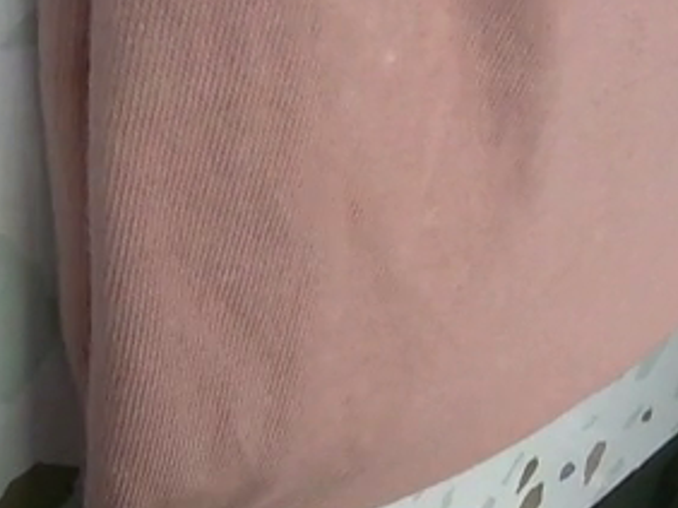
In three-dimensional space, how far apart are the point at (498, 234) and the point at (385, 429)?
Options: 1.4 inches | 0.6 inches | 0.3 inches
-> 1.4 inches
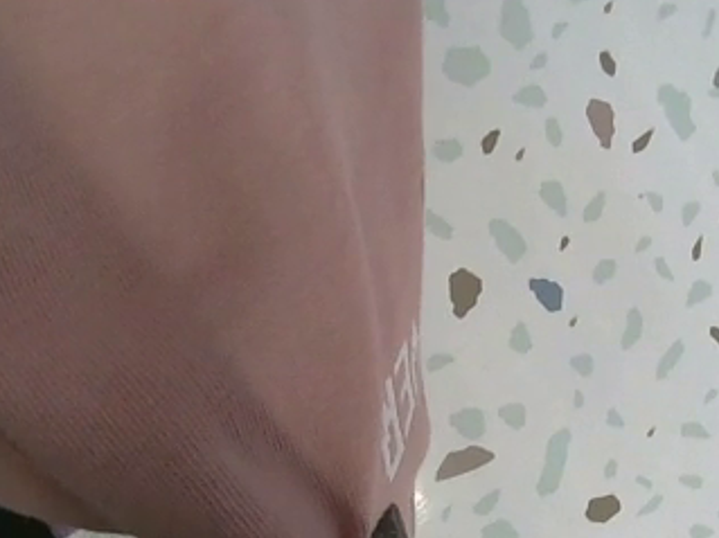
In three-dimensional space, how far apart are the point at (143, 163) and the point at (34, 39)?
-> 0.7 inches
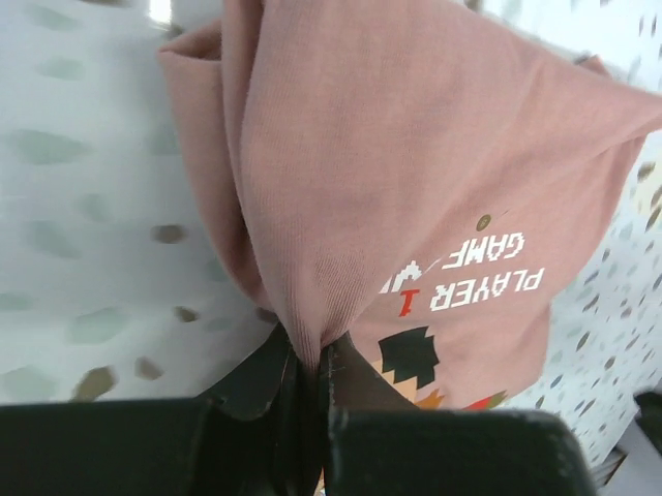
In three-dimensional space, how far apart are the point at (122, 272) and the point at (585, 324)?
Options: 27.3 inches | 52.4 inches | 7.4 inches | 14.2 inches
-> 14.2 inches
